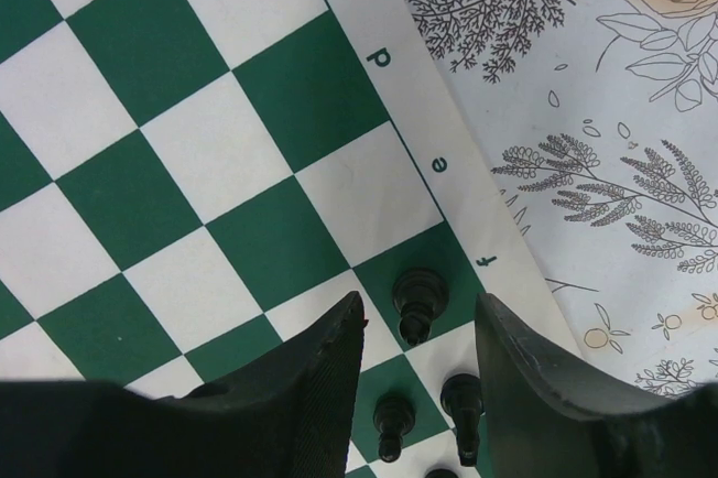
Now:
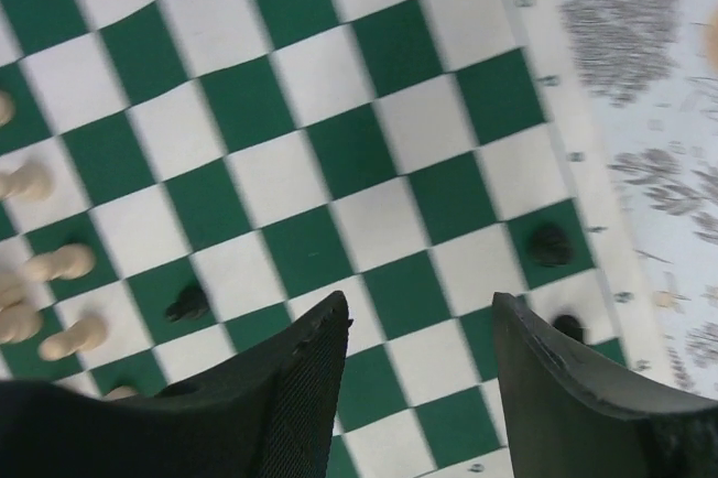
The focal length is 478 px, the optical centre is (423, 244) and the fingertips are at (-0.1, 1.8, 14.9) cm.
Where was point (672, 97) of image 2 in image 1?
[575, 52]
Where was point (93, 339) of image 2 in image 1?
out of view
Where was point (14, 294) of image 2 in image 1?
out of view
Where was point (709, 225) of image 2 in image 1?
[652, 232]
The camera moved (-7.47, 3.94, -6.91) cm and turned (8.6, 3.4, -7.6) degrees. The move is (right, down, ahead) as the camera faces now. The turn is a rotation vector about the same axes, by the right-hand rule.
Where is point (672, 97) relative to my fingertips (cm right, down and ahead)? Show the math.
Same point in image 1: (575, 52)
Lens distortion: small
With the camera's turn undone = (575, 52) rotated by (-8.6, -3.4, 7.6) degrees = (556, 152)
Disparity in x = 556 - 672 = -116 px
Pixels from centre = 556 - 423 = 133 px
Depth = (focal length * move right - pixels from centre * move ahead) / disparity = (478 * (-7.47) - 133 * (-6.91)) / (-116) = (-3570.66 - (-919.03)) / (-116) = -2651.63 / (-116) = 22.9 cm
Right of the camera: about 12.1 cm
Down from the camera: about -7.1 cm
Offset = (right, down, depth) - fingertips = (12.1, -7.1, 22.9) - (-0.1, 1.8, 14.9) = (12.2, -8.9, 8.0) cm
Between the fingers? no
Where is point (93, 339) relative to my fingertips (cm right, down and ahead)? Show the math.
Same point in image 1: out of view, so can't triangulate
Estimated depth: about 22.8 cm
Right of the camera: about -16.0 cm
Down from the camera: about 4.6 cm
Offset = (right, down, depth) - fingertips = (-16.0, 4.6, 22.8) - (-0.1, 1.8, 14.9) = (-15.9, 2.8, 7.9) cm
Between the fingers? no
